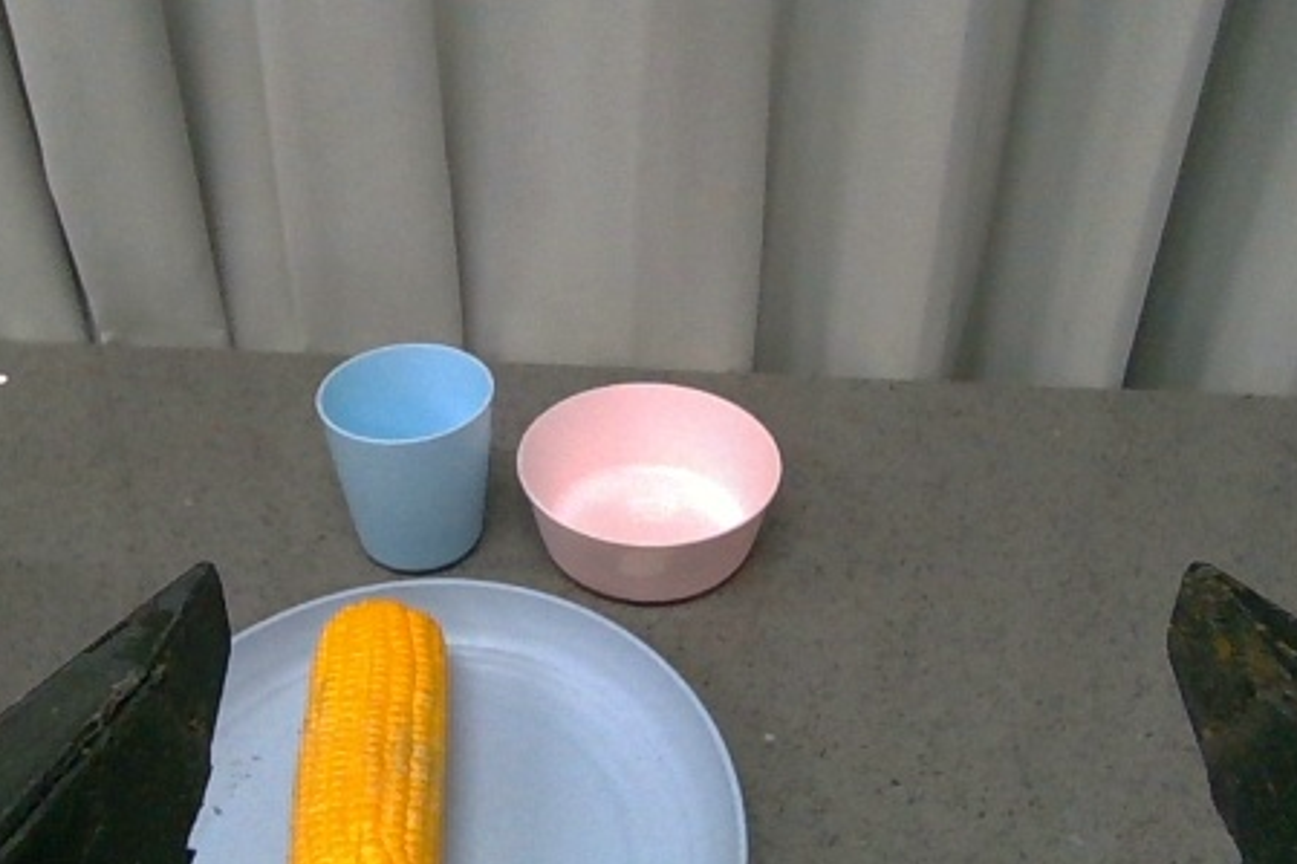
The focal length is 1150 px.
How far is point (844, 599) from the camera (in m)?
0.509
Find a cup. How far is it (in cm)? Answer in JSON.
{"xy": [402, 408], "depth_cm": 54.6}
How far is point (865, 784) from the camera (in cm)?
42.6
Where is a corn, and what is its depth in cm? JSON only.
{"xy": [371, 752], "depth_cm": 38.1}
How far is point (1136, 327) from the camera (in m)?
0.675
